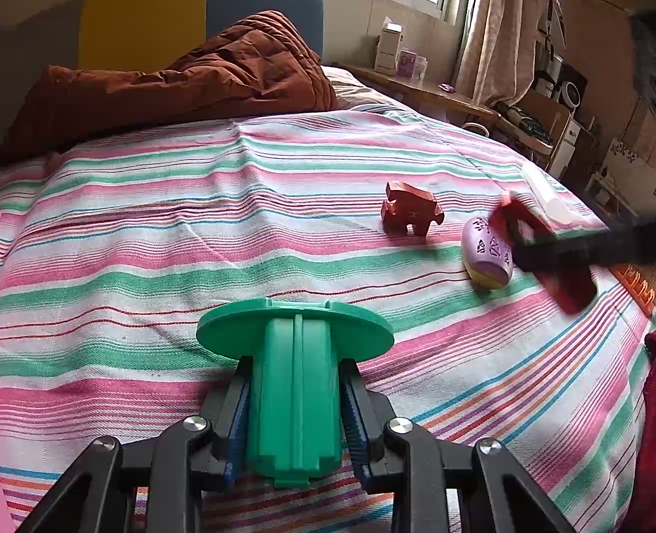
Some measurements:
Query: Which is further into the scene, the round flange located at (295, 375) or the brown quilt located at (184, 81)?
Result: The brown quilt.
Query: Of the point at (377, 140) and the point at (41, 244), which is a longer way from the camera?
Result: The point at (377, 140).
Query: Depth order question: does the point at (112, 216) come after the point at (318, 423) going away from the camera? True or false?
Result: True.
